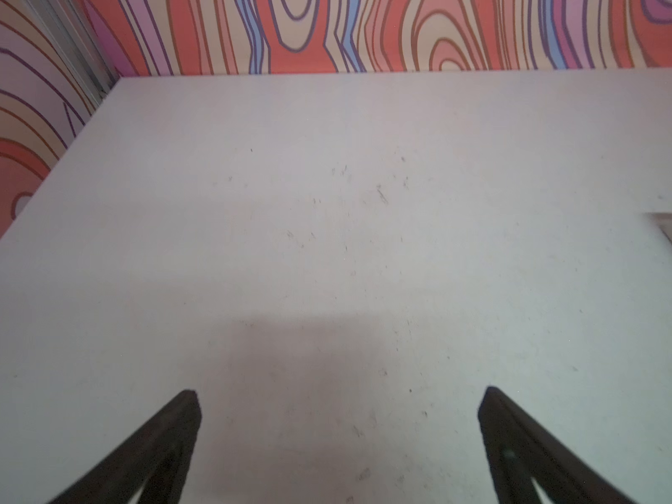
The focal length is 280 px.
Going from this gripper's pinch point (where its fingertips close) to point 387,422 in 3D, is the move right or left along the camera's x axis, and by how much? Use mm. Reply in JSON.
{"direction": "right", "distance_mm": 29}

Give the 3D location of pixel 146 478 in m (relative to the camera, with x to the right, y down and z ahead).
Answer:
(-0.048, 0.053, 0.071)

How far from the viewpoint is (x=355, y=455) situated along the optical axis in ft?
0.476

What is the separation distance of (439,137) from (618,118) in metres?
0.211

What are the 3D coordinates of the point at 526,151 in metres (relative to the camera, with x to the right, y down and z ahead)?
(0.190, -0.093, 0.281)

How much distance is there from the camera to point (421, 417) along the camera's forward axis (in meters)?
0.155

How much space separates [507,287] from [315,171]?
0.180 metres

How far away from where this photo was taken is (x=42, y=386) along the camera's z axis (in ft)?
0.532

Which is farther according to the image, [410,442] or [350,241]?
[350,241]

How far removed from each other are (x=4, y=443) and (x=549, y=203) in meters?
0.391

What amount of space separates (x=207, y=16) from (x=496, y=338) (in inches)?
17.62

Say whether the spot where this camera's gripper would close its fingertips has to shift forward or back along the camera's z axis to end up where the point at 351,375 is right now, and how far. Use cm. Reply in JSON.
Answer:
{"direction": "forward", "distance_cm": 7.1}

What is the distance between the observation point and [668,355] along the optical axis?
6.81 inches

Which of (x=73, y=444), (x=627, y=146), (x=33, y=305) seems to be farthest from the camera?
(x=627, y=146)

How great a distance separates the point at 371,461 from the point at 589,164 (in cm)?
31.3

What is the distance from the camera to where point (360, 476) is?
0.141 metres

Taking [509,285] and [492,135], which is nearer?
[509,285]

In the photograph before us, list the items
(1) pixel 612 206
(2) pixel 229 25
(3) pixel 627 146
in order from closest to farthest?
1. (1) pixel 612 206
2. (3) pixel 627 146
3. (2) pixel 229 25

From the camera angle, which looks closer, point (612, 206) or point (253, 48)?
point (612, 206)

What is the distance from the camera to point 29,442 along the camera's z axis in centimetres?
14.8

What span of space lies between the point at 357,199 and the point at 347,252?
0.054 meters

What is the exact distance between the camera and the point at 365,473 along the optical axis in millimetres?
141

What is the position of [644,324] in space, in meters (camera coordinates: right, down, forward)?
(0.199, 0.044, 0.184)

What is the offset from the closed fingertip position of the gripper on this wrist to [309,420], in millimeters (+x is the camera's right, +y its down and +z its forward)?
(-13, 36, 59)

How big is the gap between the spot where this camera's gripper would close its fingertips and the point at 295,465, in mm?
73

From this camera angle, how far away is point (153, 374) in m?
0.166

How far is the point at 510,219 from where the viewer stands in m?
0.232
